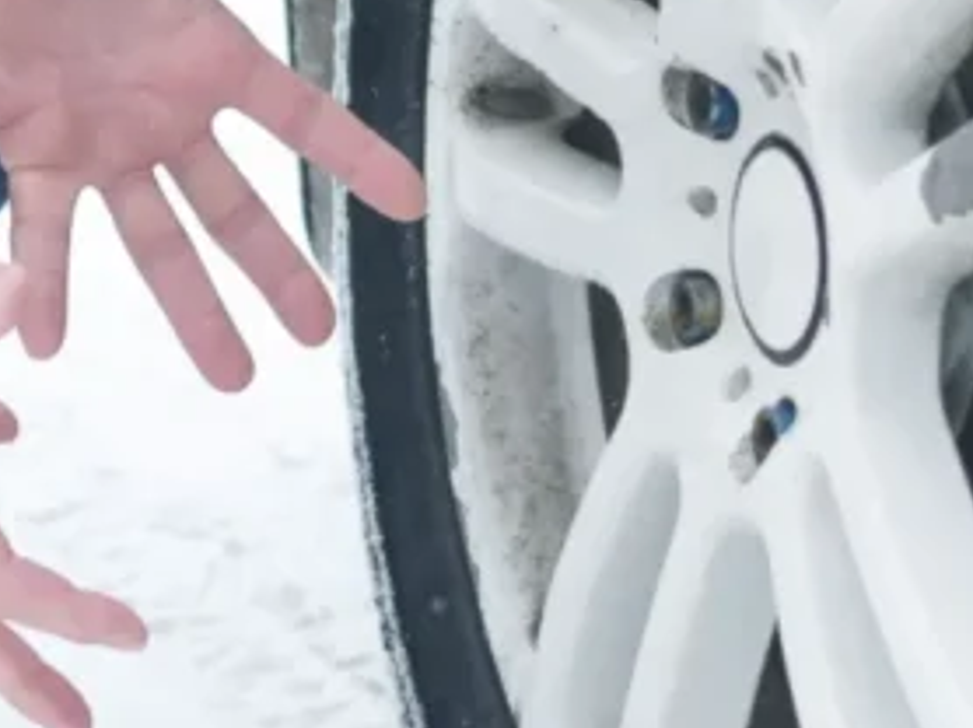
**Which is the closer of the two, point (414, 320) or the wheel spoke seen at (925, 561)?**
The wheel spoke seen at (925, 561)

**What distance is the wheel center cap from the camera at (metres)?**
Around 1.39m

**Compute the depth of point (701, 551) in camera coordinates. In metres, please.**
Around 1.45m

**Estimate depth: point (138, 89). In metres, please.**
Around 1.51m

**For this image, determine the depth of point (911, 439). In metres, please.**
Around 1.34m

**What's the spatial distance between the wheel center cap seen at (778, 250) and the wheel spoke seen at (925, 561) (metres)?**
Around 0.13m

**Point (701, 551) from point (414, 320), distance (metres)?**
Around 0.22m

